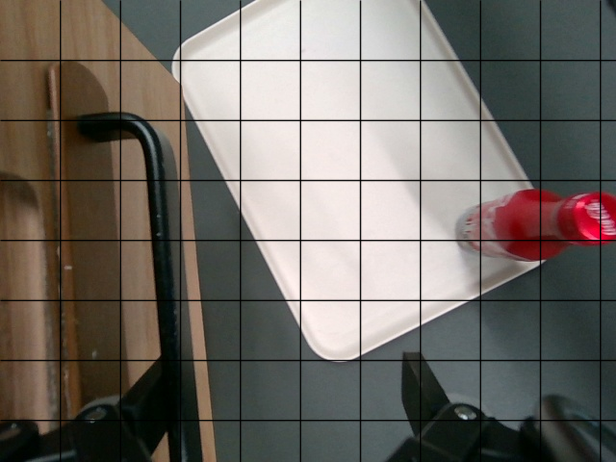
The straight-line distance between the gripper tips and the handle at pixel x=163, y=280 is 6.2cm.
